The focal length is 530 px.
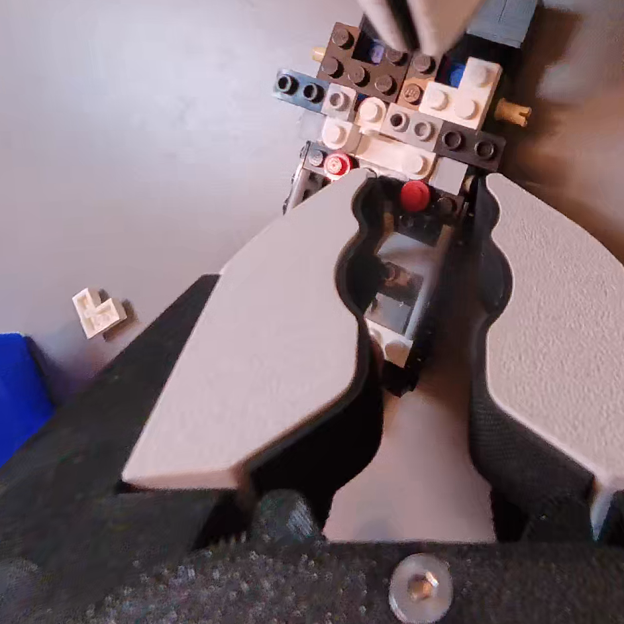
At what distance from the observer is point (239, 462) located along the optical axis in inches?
2.76

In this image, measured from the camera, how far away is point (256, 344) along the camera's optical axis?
0.277 feet

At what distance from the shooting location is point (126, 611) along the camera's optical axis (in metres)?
0.06

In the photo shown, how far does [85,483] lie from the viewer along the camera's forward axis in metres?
0.07

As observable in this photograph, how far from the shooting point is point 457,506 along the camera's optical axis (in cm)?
15.3

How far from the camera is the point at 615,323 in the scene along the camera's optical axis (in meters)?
0.08

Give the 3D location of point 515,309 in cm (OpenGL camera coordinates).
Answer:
(3.3, 0.0, -8.2)

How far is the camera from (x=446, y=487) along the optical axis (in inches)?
6.08

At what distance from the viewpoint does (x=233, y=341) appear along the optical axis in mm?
86

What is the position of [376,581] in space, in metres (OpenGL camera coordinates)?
(0.007, -0.024, -0.054)

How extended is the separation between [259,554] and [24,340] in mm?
200
